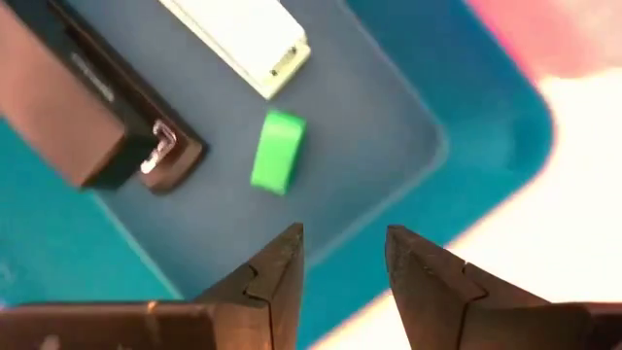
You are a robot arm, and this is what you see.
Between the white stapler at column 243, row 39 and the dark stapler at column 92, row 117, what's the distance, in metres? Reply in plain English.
The vector from the white stapler at column 243, row 39 to the dark stapler at column 92, row 117 has a length of 0.064 metres.
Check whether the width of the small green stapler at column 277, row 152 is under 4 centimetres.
yes
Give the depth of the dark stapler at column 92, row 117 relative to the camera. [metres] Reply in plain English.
The distance from the camera to the dark stapler at column 92, row 117 is 0.113 metres.
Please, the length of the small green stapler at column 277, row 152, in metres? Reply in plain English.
Along its longest axis, the small green stapler at column 277, row 152 measures 0.038 metres.
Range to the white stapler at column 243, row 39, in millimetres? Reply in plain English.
Seen from the camera, the white stapler at column 243, row 39 lies at a depth of 128 millimetres.
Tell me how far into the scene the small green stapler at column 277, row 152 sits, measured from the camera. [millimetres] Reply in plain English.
Measured from the camera, the small green stapler at column 277, row 152 is 147 millimetres away.
